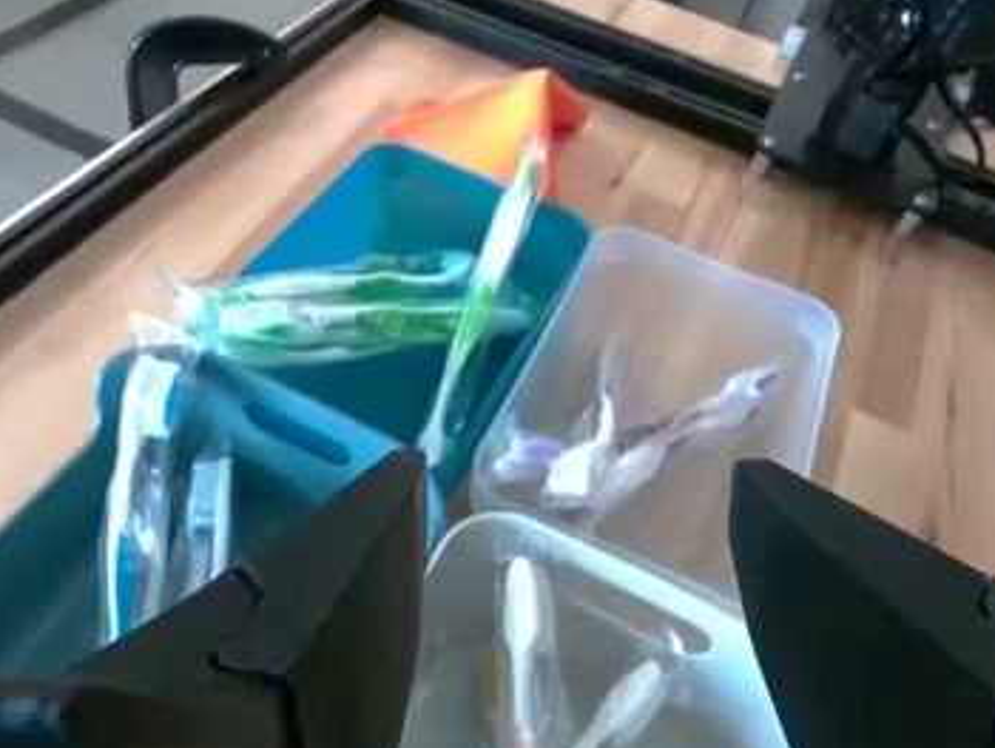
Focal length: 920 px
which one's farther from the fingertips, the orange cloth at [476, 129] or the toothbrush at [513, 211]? orange cloth
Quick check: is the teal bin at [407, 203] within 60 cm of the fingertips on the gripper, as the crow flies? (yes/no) Yes.
